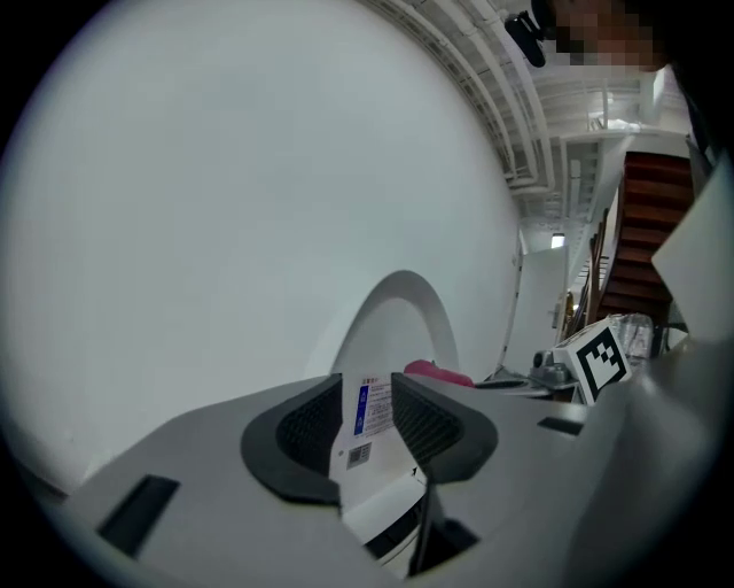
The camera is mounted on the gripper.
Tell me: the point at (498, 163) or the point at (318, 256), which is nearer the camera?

The point at (318, 256)

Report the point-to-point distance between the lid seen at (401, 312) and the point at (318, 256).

16.9 cm

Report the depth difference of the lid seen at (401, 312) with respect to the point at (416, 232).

-11.6 cm

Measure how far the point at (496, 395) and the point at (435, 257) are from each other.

47.5 cm

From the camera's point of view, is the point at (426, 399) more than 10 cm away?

No

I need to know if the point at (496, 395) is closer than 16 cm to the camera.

Yes

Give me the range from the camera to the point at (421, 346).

33.9 cm

